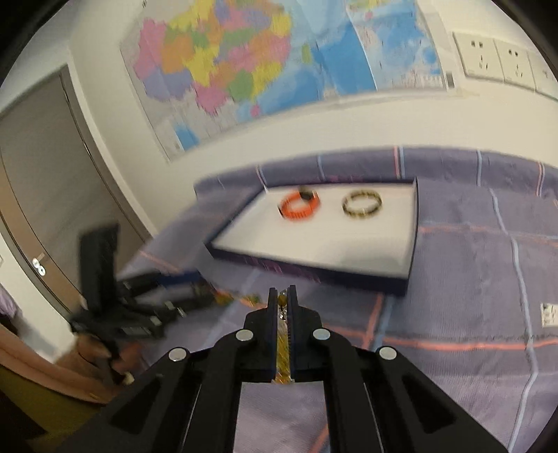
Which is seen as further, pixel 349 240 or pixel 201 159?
pixel 201 159

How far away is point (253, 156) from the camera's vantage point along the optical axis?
0.530 meters

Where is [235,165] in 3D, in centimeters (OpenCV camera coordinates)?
(-12.8, -21.9, 58.3)

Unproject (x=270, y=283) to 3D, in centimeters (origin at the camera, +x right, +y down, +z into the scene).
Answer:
(-1.2, 5.2, 26.0)

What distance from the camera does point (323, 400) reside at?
134 millimetres

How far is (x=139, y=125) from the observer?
0.670m

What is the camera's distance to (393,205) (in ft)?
0.910

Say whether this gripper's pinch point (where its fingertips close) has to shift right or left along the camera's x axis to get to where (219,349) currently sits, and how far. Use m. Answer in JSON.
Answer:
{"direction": "left", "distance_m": 0.023}

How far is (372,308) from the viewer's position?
18.3 centimetres

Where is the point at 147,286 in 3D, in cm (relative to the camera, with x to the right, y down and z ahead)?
(-16.9, 5.8, 23.0)

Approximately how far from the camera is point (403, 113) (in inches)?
11.23

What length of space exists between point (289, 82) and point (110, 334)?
49.5 cm

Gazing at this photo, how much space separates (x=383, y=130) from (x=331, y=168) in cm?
13.7

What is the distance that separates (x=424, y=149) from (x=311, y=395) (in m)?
0.407

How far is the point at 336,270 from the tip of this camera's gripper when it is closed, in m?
0.088

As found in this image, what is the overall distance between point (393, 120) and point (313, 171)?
0.675 feet

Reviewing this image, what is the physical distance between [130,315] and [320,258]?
21.9 cm

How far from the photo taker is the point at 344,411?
0.041m

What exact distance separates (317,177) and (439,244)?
305 mm

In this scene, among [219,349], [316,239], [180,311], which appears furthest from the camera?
[316,239]

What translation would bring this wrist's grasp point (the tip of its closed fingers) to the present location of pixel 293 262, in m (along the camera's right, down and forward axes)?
(0.013, -0.013, 0.101)

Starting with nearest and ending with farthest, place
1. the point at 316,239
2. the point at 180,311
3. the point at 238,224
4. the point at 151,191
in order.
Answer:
the point at 180,311, the point at 316,239, the point at 238,224, the point at 151,191

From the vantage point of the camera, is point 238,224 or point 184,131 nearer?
point 238,224

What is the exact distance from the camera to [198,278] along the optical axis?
0.275 metres

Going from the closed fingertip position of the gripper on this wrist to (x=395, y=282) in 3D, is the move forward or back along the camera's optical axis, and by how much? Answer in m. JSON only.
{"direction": "forward", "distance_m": 0.039}

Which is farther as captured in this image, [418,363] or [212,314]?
[212,314]

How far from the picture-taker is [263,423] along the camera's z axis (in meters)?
0.130
